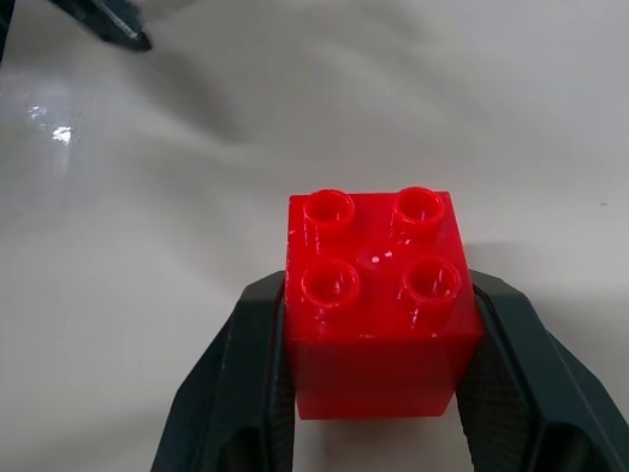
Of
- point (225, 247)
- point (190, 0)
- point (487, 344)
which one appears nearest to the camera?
point (487, 344)

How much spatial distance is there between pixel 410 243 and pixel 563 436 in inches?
1.40

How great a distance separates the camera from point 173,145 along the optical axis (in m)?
0.148

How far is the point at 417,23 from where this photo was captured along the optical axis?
17.1 centimetres

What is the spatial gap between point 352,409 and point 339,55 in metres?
0.121

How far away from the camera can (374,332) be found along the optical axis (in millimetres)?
70

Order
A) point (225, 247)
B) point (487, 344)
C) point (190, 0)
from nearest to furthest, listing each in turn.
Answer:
point (487, 344), point (225, 247), point (190, 0)

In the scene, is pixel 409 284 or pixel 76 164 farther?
pixel 76 164

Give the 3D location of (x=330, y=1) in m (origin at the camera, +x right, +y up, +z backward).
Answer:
(0.006, 0.089, -0.178)

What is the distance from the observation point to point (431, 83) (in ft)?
0.515

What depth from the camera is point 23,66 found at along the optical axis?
17.0 centimetres

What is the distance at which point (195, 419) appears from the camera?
61mm

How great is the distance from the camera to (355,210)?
8.5 cm

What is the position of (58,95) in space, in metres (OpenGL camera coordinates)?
(-0.088, 0.048, -0.163)

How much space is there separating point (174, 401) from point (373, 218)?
43 millimetres

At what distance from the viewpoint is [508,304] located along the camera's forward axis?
0.072 meters

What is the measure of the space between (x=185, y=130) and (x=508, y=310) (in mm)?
115

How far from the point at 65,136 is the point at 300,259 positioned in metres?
0.114

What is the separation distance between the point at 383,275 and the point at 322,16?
132 millimetres

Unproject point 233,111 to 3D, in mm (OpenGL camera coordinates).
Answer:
(-26, 40, -154)

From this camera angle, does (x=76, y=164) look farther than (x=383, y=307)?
Yes

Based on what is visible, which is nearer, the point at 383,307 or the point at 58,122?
the point at 383,307

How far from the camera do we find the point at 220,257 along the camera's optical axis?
0.126 metres
